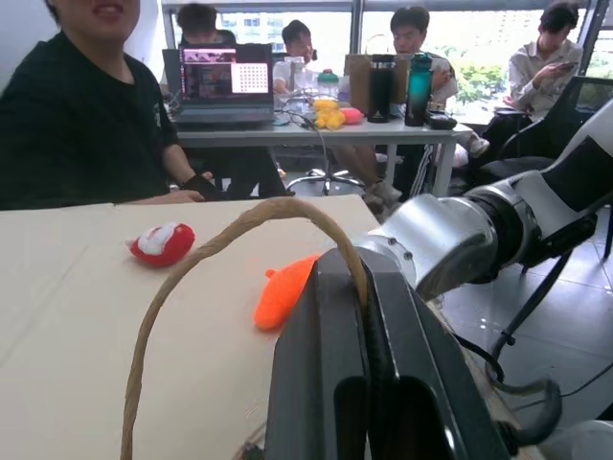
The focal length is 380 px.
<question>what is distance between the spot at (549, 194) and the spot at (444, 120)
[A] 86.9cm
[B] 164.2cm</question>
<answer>[A] 86.9cm</answer>
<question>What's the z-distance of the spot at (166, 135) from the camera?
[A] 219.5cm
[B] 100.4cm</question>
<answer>[B] 100.4cm</answer>
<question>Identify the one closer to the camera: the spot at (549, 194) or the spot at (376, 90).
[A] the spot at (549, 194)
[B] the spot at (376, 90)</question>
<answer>[A] the spot at (549, 194)</answer>
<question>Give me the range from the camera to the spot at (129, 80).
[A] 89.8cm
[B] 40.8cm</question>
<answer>[A] 89.8cm</answer>
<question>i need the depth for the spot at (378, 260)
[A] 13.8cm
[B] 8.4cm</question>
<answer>[B] 8.4cm</answer>
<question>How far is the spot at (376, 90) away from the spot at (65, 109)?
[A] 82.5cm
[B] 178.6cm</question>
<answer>[A] 82.5cm</answer>
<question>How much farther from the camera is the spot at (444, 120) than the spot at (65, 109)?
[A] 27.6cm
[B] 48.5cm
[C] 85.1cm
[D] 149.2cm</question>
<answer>[A] 27.6cm</answer>
